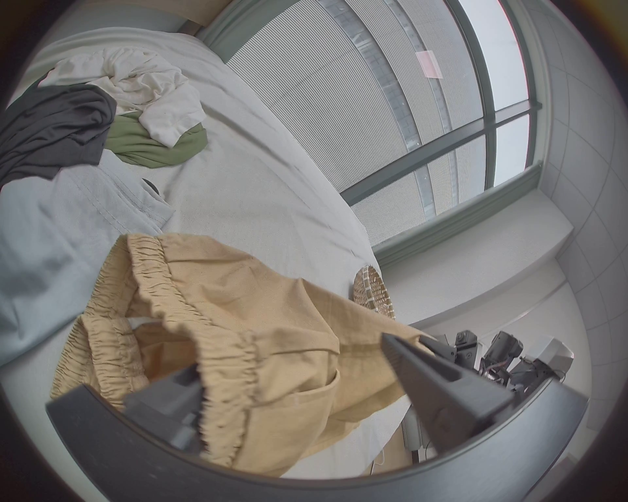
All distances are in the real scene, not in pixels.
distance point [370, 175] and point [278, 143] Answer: 39.9 inches
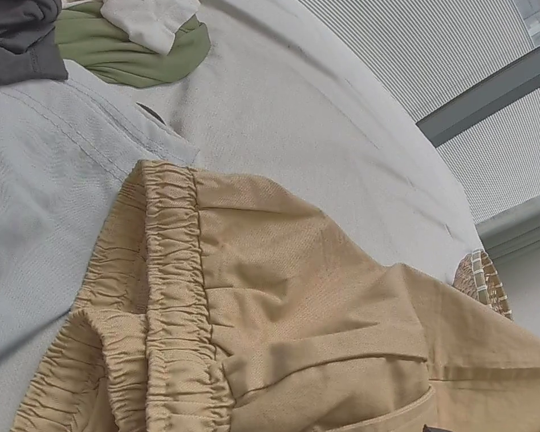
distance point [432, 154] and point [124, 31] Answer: 45.1 inches
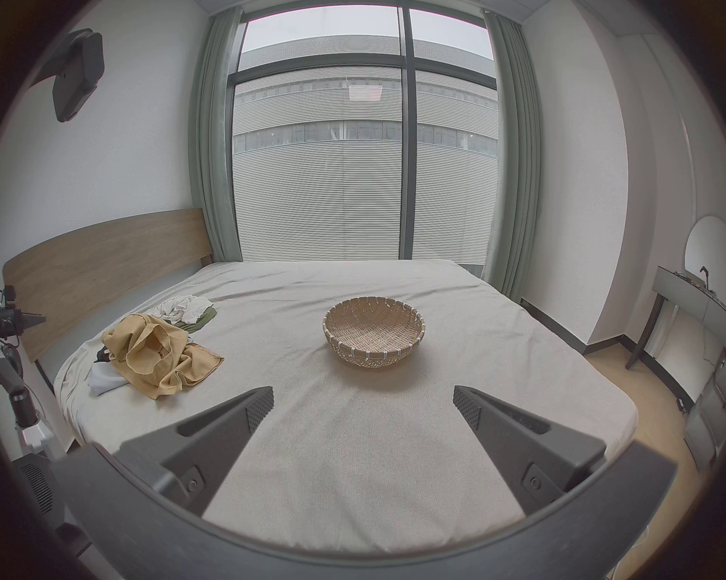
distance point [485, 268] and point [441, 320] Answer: 44.9 inches
